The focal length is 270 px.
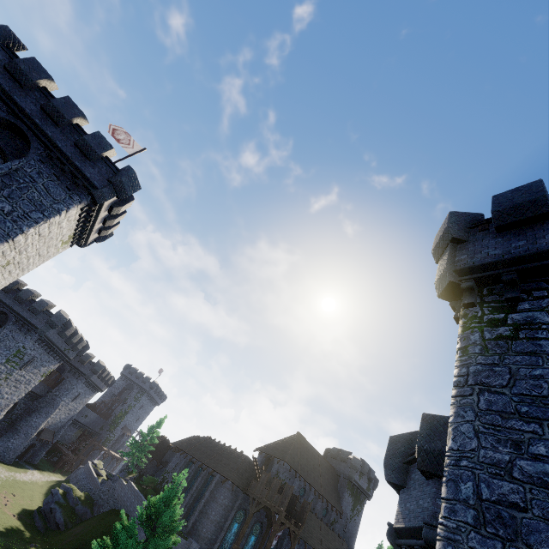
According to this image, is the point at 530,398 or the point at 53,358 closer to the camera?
the point at 530,398

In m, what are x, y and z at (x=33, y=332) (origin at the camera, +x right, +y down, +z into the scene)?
(-29.33, 7.03, 33.34)

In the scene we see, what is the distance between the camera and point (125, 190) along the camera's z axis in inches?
752

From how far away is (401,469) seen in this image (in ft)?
36.3

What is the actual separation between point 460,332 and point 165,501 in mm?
17260

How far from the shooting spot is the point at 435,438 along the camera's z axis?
9.01 meters

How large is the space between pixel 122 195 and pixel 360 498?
5808 cm

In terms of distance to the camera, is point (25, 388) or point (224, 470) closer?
point (224, 470)

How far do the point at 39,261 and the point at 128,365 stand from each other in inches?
2611

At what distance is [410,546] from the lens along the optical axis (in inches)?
346

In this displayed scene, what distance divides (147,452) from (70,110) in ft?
166

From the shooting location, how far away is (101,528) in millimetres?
28578

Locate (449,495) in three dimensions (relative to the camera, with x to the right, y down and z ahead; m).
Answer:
(3.31, 4.18, 5.20)

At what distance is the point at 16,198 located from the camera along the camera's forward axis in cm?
1554

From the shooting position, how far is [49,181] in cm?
1670

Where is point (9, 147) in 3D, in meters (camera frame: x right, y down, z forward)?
(-16.19, -7.77, 16.73)

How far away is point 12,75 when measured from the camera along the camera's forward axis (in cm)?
1614

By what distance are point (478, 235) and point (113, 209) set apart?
22.5 metres

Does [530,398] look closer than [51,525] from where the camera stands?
Yes

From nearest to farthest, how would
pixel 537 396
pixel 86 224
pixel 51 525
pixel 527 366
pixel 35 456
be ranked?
1. pixel 537 396
2. pixel 527 366
3. pixel 86 224
4. pixel 51 525
5. pixel 35 456

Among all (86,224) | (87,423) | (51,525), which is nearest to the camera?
(86,224)

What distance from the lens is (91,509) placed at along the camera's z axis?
34031mm

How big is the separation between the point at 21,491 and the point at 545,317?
2230 inches
